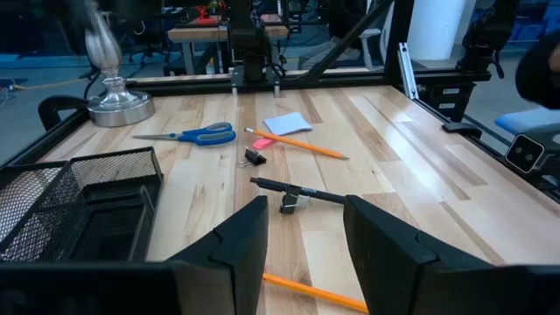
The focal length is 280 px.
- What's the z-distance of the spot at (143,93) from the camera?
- I'd say 0.626 m.
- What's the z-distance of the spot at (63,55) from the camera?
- I'd say 3.895 m.
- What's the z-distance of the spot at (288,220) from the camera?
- I'd say 0.330 m.
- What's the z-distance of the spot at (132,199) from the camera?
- I'd say 0.297 m.
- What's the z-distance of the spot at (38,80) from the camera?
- I'd say 3.570 m.
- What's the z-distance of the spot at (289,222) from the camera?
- I'd say 0.328 m.
